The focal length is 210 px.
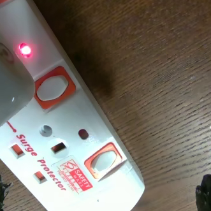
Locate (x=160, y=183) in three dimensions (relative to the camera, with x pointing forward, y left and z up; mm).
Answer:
(166, -44, -63)

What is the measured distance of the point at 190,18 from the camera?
125 millimetres

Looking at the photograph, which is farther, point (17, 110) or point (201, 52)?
point (201, 52)

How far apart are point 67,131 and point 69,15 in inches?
2.66

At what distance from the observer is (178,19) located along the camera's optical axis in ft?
0.409

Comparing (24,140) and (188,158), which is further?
(188,158)

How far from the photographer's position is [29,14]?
4.01 inches

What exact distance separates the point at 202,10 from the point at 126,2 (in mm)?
47

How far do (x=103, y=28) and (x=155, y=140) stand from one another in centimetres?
8.6

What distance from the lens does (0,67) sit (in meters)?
0.077

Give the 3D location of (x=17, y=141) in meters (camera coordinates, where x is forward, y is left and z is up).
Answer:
(0.118, 0.051, -0.021)

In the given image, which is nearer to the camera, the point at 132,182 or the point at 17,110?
the point at 17,110

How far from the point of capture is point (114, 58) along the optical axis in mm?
131

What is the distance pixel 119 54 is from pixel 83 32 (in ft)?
0.084

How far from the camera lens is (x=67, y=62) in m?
0.116

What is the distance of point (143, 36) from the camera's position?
127mm

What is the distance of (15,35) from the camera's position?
0.330 ft
